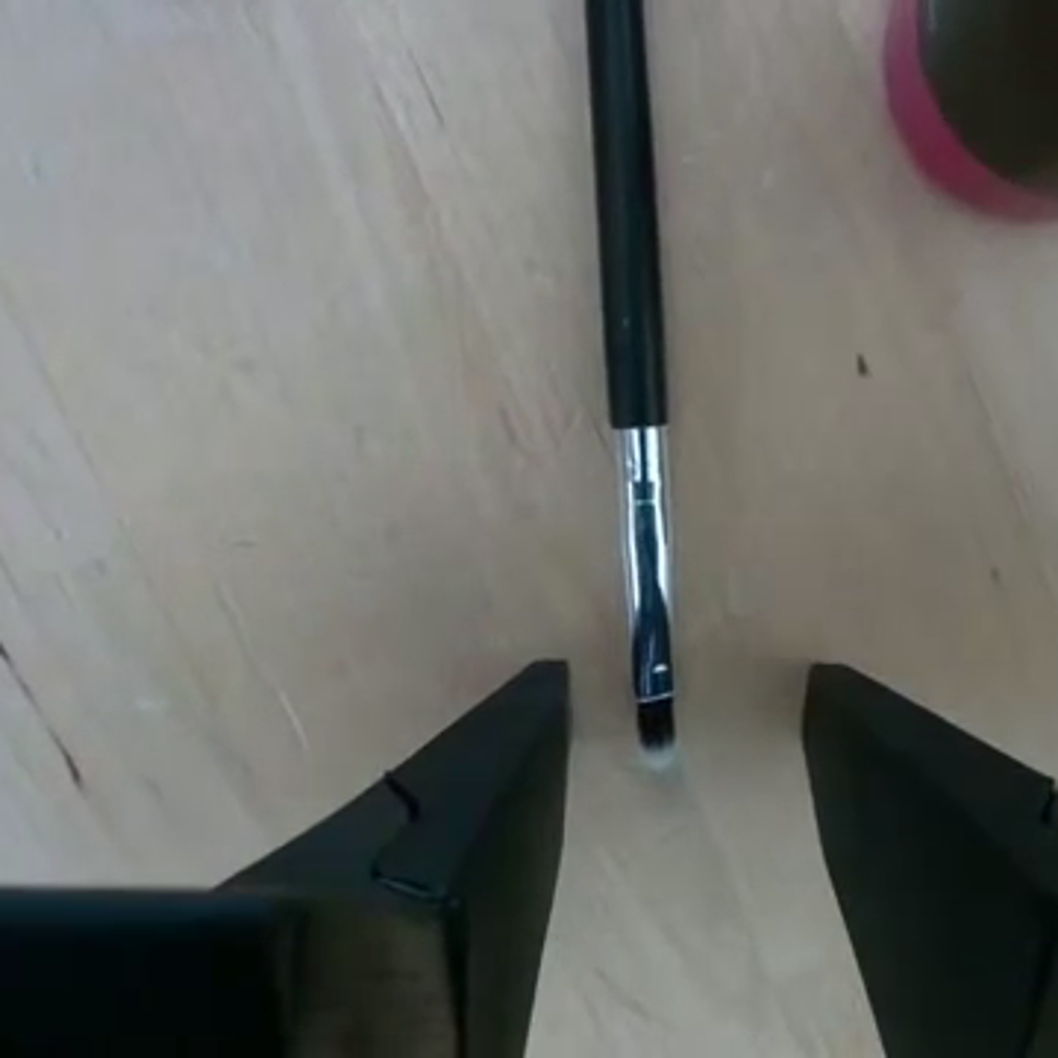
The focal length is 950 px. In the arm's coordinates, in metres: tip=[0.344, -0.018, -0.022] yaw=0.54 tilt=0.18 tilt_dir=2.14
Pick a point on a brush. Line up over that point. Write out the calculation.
Brush: pixel (633, 351)
Where the gripper would land: (684, 704)
Error right in the picture ≈ -0.007 m
Error up in the picture ≈ 0.039 m
Picture right, in the arm's axes = (cos(yaw), sin(yaw)) = (cos(0.54), sin(0.54)) = (0.858, 0.514)
Picture up, in the arm's axes = (-sin(yaw), cos(yaw)) = (-0.514, 0.858)
Move = error right × picture right + error up × picture up = -0.007 × (0.858, 0.514) + 0.039 × (-0.514, 0.858) = (-0.026, 0.030) m
Goal = tip + move = (0.344, -0.018) + (-0.026, 0.030) = (0.318, 0.012) m
Length of the move = √((-0.026)² + 0.030²) = 0.040 m
Already lined up (within 0.02 m)? 0.040 ≥ 0.02, so no
